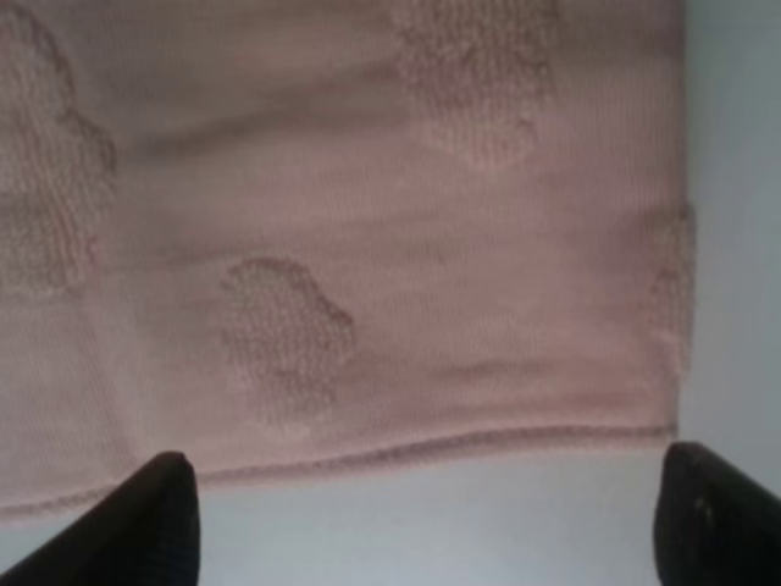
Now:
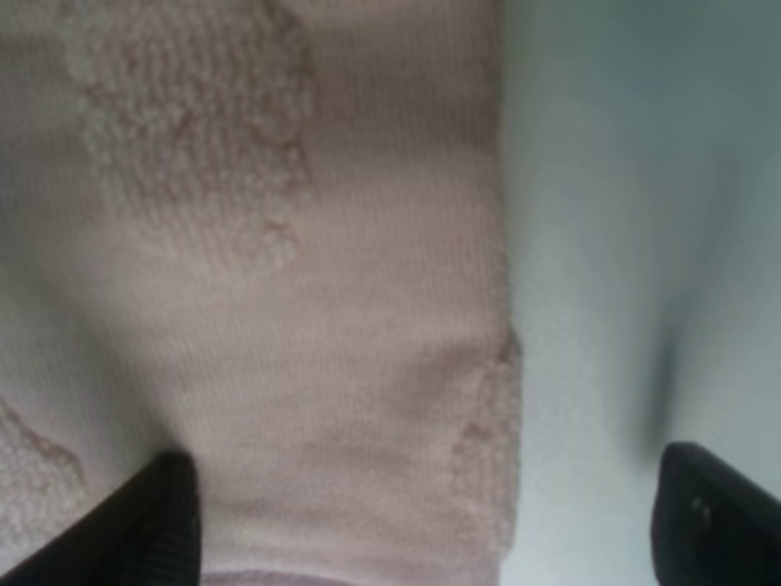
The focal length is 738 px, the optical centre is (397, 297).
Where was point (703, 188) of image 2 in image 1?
out of view
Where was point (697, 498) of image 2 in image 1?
on the gripper
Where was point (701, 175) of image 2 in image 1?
out of view
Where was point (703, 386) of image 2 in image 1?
out of view
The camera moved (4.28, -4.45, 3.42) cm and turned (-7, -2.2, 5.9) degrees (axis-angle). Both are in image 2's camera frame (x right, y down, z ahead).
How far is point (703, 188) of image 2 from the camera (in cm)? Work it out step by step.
In image 1: out of view, so can't triangulate
Depth by eye ≈ 10.9 cm
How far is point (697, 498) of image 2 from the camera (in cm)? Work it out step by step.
In image 1: it moves with the camera, so can't triangulate
Depth by eye ≈ 10.6 cm
